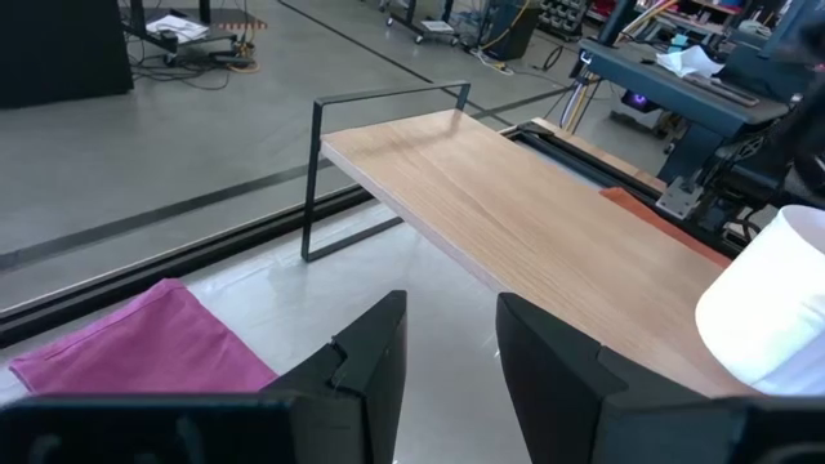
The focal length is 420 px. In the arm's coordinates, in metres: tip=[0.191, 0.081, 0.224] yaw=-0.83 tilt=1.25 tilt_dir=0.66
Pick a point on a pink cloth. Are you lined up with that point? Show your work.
Pink cloth: at (159, 347)
Where the gripper would land if it went straight down: below the image
Error right in the image ≈ -0.169 m
Error up in the image ≈ 0.126 m
Image right, in the arm's axes = (cos(yaw), sin(yaw)) = (cos(-0.83), sin(-0.83)) = (0.675, -0.738)
Image up, in the arm's axes = (-sin(yaw), cos(yaw)) = (0.738, 0.675)
Move = error right × image right + error up × image up = -0.169 × (0.675, -0.738) + 0.126 × (0.738, 0.675) = (-0.021, 0.210) m
Target = tip + move = (0.191, 0.081) + (-0.021, 0.210) = (0.170, 0.291) m
Length of the move = √((-0.021)² + 0.210²) = 0.211 m
Lined up (within 0.02 m)? 0.211 ≥ 0.02, so no
